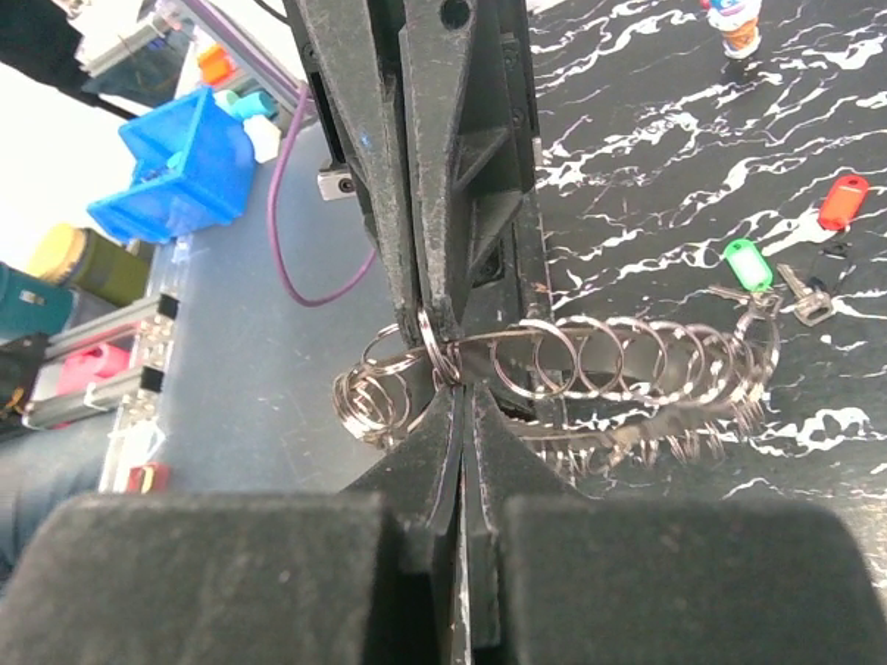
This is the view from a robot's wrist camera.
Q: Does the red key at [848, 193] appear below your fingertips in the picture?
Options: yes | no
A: no
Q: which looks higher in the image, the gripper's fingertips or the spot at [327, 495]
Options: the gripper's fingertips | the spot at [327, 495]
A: the gripper's fingertips
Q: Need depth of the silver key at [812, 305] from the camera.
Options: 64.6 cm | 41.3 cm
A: 41.3 cm
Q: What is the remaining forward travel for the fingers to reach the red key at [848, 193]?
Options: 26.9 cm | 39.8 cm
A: 26.9 cm
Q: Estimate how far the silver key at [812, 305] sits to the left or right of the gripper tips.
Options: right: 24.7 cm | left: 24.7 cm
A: right: 24.7 cm
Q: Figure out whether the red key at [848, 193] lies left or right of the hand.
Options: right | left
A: right
